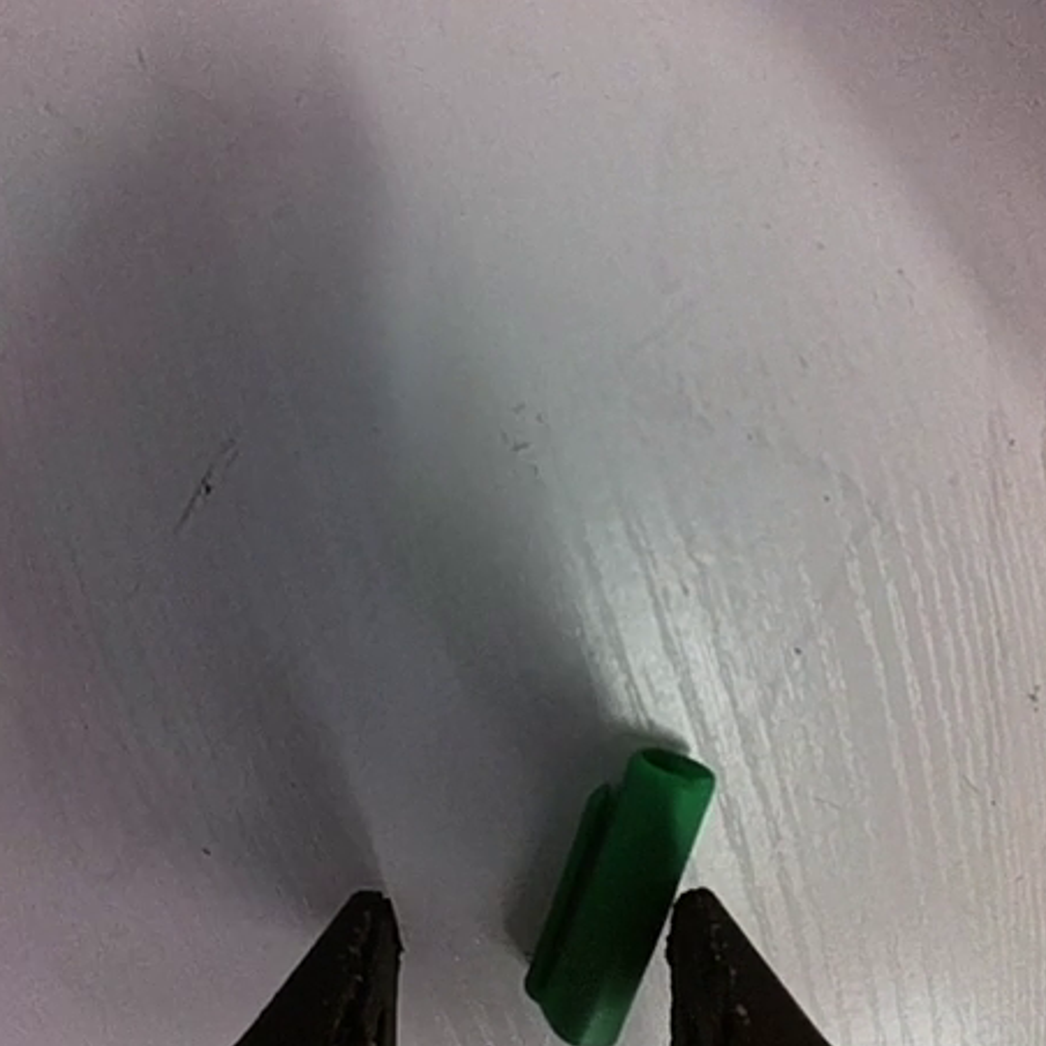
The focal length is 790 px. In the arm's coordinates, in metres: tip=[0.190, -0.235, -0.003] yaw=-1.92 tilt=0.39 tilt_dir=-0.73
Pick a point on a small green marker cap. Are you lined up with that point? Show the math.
Small green marker cap: at (642, 824)
Spot straight below the gripper: (543, 911)
Error right in the picture ~ 0.012 m
Error up in the picture ~ 0.014 m
Picture right, in the arm's axes = (cos(yaw), sin(yaw)) = (cos(-1.92), sin(-1.92)) = (-0.342, -0.940)
Picture up, in the arm's axes = (-sin(yaw), cos(yaw)) = (0.940, -0.342)
Move = error right * picture right + error up * picture up = 0.012 * (-0.342, -0.940) + 0.014 * (0.940, -0.342) = (0.009, -0.016) m
New position = tip + move = (0.190, -0.235) + (0.009, -0.016) = (0.199, -0.251) m
Length of the move = sqrt(0.009**2 + (-0.016)**2) = 0.018 m
Lined up (within 0.02 m)? 0.018 < 0.02, so yes
